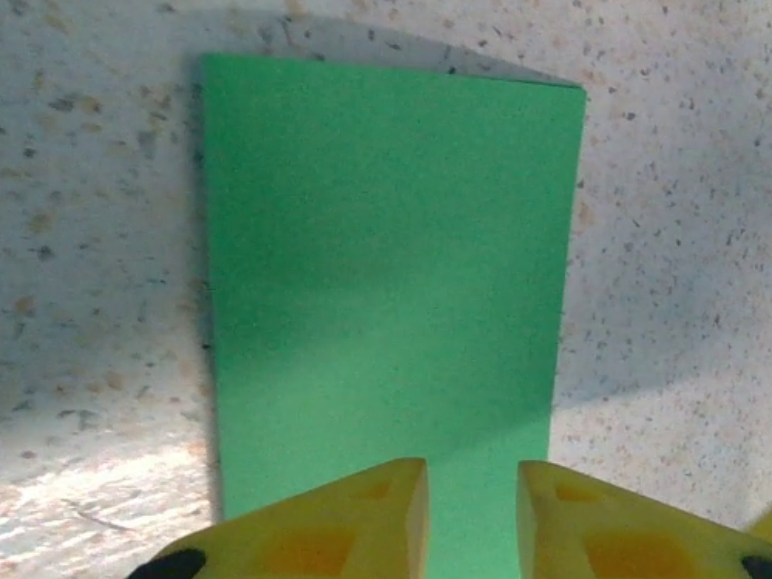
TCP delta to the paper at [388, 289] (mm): left by 18, up by 9, forward by 48
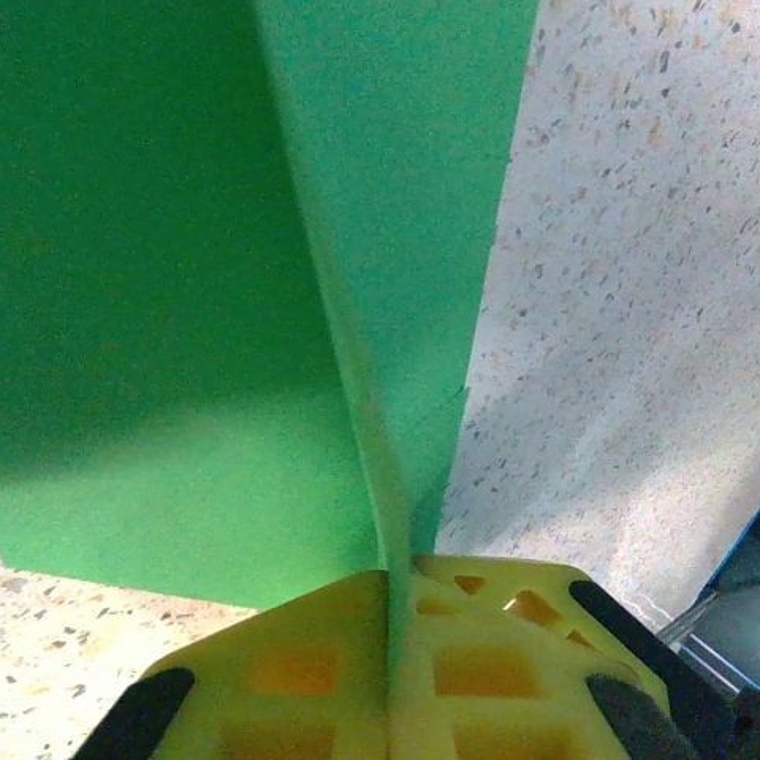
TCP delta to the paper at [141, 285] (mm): left by 33, up by 47, forward by 10
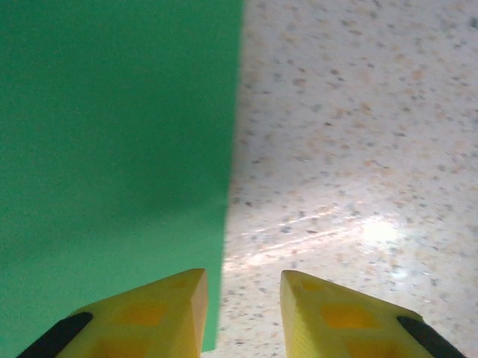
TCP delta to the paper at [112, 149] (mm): left by 54, up by 29, forward by 43
